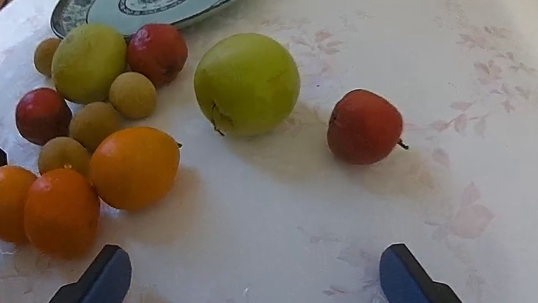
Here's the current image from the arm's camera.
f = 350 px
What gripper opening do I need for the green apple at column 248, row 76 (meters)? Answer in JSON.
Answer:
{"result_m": 0.045}
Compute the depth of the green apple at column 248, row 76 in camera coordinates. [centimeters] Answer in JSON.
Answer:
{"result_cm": 13.4}
